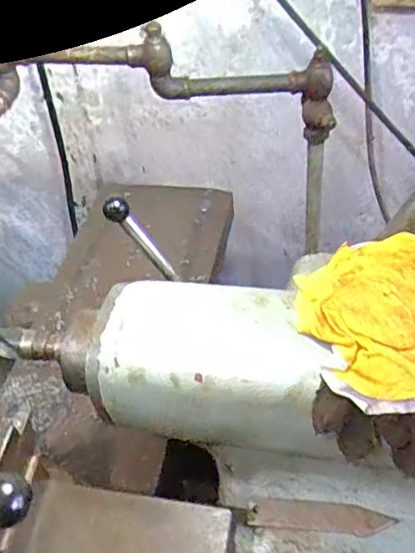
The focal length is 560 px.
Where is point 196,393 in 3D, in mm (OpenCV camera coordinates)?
(-8, 92, 433)

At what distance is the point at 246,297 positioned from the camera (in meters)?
0.462

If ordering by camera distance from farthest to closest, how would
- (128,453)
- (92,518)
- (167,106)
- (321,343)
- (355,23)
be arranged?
(167,106)
(355,23)
(128,453)
(92,518)
(321,343)

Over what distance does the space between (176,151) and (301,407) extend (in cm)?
78.1

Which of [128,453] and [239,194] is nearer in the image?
[128,453]

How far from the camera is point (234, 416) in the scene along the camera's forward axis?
1.461 ft

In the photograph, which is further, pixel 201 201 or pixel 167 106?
pixel 167 106

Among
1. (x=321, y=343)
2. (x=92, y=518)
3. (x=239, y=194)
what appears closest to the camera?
(x=321, y=343)

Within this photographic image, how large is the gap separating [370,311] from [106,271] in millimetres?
435

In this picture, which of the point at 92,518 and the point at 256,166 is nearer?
the point at 92,518

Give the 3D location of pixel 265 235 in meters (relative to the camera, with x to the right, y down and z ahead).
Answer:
(0.125, -0.086, 1.192)

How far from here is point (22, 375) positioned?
2.150 ft

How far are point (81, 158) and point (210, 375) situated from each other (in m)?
0.832

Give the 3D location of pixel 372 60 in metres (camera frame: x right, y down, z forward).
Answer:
(0.260, -0.338, 0.887)

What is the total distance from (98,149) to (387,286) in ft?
2.727

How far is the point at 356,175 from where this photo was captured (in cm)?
103.0

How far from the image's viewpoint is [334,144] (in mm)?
1029

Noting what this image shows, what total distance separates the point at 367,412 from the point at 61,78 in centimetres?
87.3

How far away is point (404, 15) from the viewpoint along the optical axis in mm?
812

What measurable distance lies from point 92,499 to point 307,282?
26.5 centimetres

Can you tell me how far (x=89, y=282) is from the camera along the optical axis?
74.9cm

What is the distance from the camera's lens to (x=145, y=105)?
104.1 centimetres

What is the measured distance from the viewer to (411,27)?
82.2cm
